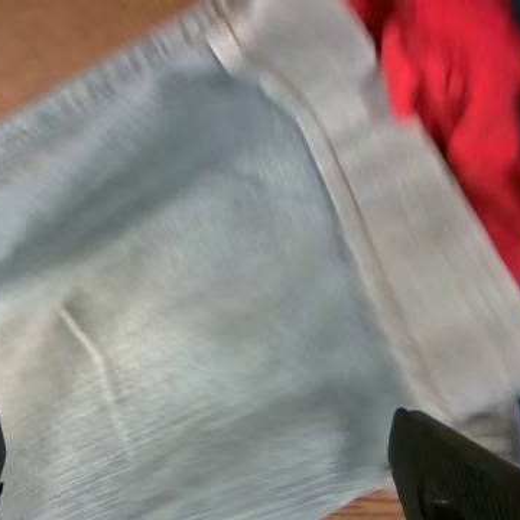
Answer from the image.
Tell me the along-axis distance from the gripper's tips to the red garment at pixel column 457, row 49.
99 millimetres
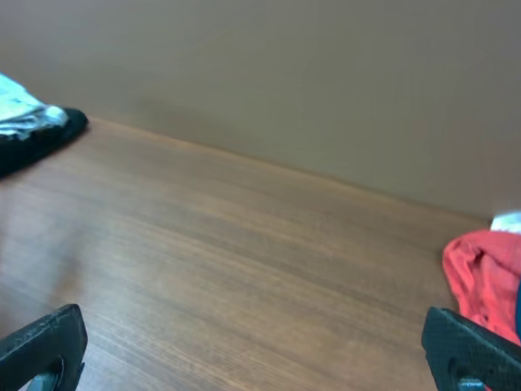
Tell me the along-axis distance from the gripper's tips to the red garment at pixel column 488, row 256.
295 millimetres
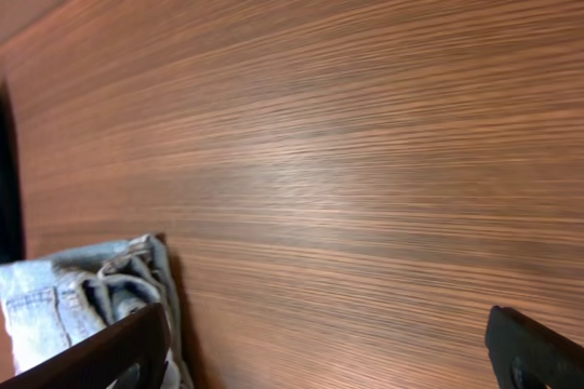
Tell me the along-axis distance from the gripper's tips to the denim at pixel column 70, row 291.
130 millimetres
